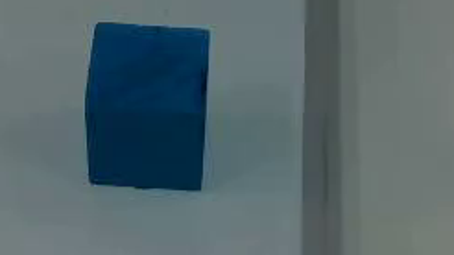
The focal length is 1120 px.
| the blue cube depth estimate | 44.3 cm |
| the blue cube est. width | 4.7 cm |
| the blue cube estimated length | 6.8 cm |
